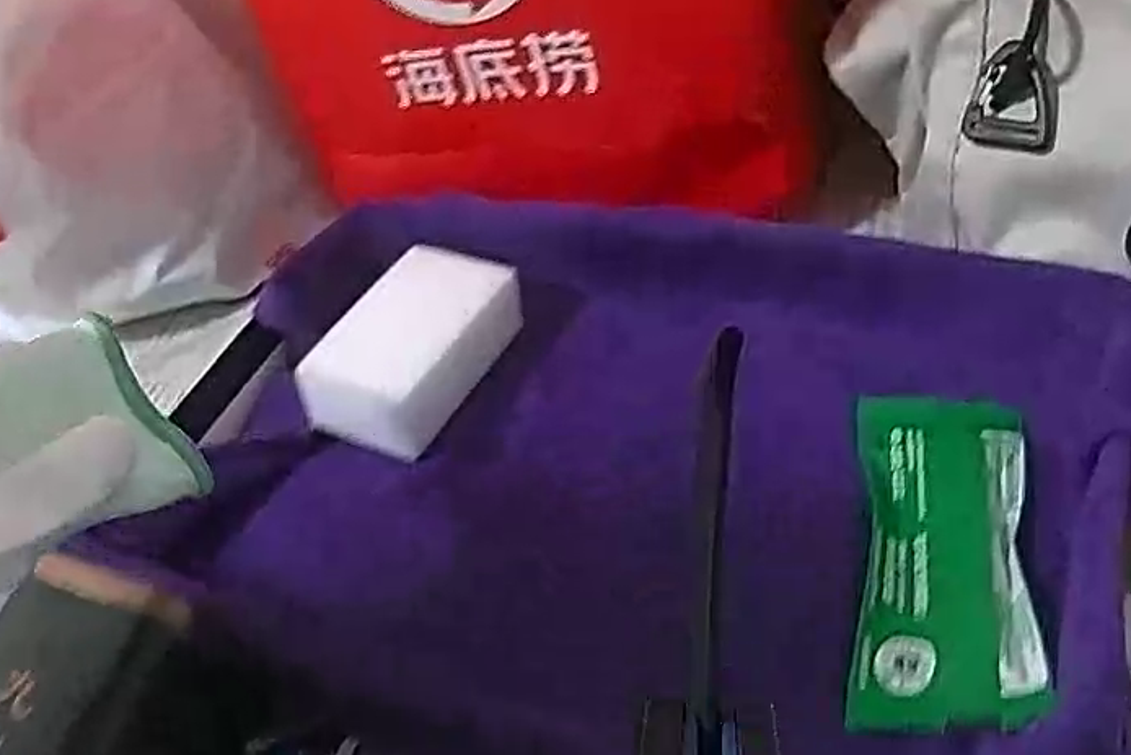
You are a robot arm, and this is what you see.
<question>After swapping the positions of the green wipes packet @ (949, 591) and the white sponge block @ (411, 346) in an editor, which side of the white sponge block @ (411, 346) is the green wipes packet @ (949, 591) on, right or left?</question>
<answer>left</answer>
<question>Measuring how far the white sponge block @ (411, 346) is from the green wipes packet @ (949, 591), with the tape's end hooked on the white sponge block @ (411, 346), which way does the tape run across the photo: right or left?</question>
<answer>right</answer>
